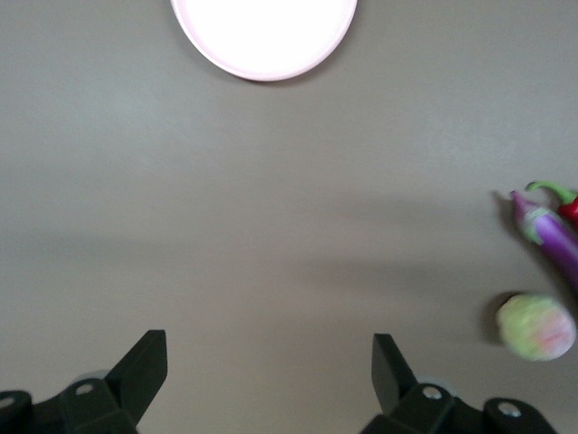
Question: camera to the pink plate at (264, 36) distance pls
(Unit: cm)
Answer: ~38.4 cm

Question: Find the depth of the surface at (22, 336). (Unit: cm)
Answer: ~45.4 cm

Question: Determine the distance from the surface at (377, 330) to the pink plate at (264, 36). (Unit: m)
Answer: ~0.386 m

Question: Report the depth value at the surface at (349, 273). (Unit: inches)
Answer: ~17.7 in

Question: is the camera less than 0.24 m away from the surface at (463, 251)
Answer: No

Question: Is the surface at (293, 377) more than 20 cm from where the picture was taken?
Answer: Yes

